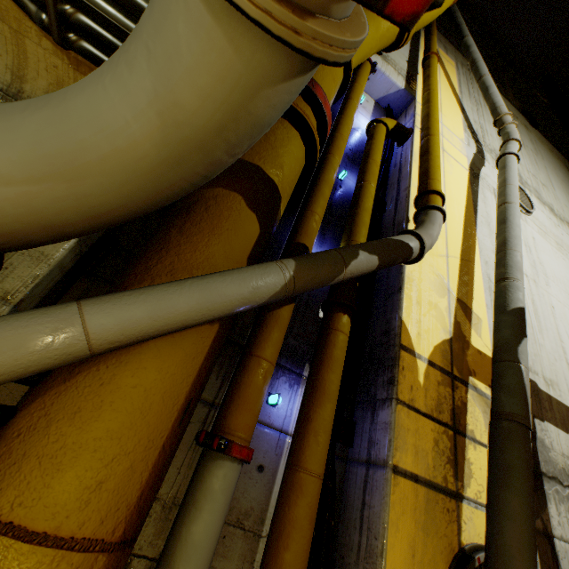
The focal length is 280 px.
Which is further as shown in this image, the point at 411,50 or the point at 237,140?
the point at 411,50

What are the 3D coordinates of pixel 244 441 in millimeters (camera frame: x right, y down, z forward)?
(-228, 904, 1640)

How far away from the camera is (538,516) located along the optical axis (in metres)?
2.44

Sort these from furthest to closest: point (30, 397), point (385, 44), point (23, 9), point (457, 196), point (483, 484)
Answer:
point (385, 44) > point (457, 196) > point (483, 484) > point (23, 9) > point (30, 397)

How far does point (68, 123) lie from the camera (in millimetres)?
921

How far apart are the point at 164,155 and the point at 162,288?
601 millimetres

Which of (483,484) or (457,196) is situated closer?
(483,484)

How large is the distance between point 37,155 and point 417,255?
2.58 m

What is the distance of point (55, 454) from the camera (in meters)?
1.04

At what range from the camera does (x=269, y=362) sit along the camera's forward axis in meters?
1.90

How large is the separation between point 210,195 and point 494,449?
8.77 ft

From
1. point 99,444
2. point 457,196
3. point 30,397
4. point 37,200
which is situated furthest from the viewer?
point 457,196

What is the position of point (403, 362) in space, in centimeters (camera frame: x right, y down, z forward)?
(101, 66, 242)

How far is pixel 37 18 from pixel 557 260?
24.8 ft

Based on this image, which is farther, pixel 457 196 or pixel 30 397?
pixel 457 196

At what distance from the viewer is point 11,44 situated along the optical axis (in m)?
1.53

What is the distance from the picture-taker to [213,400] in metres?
2.02

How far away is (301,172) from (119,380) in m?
2.53

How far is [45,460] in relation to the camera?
1028mm

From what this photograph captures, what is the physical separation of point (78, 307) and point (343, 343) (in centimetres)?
174

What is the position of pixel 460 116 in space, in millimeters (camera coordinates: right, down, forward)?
(3858, -3683, 6219)

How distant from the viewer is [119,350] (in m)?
1.27

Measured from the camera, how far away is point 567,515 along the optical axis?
2.63 m
